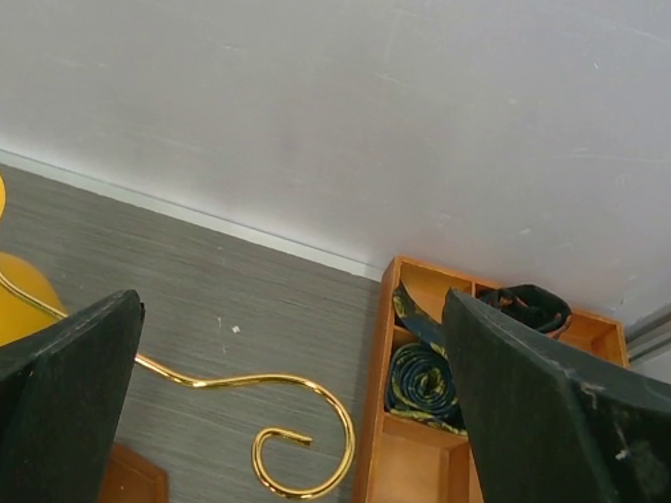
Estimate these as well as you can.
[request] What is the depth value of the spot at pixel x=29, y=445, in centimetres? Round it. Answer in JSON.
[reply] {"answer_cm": 9}
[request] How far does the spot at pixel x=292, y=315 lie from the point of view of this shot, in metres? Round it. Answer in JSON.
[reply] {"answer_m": 0.54}
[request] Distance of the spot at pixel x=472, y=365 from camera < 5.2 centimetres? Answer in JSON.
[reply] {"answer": false}
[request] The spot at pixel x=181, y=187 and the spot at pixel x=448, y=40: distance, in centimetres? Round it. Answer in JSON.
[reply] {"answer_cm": 33}
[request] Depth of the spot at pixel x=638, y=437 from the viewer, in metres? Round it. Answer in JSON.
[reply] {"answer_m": 0.07}
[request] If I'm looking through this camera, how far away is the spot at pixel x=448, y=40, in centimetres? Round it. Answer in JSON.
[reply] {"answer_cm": 38}
